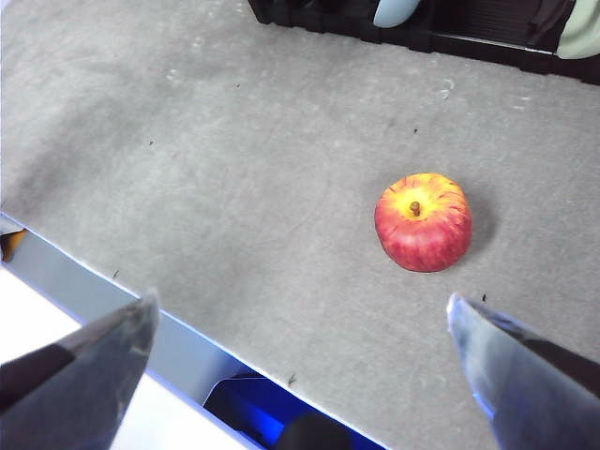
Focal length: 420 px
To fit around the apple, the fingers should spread 2.6 inches.
